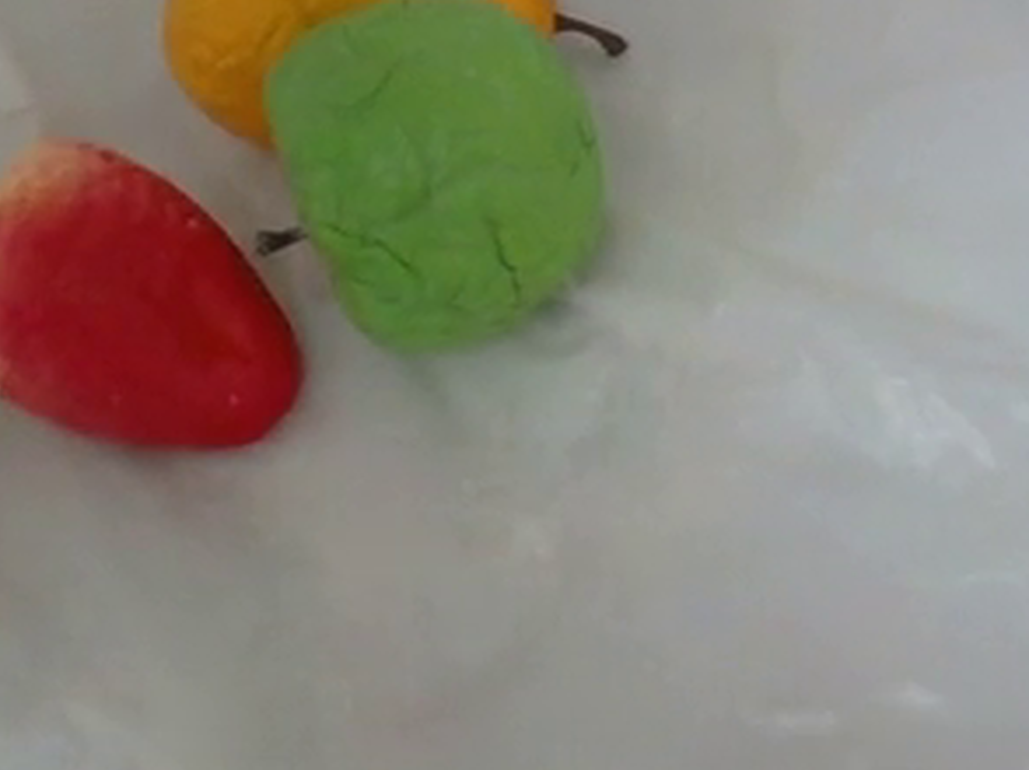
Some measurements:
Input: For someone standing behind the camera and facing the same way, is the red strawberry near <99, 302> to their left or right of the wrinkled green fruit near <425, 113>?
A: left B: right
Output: A
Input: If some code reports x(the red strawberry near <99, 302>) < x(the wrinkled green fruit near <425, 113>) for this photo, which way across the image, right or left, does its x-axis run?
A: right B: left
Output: A
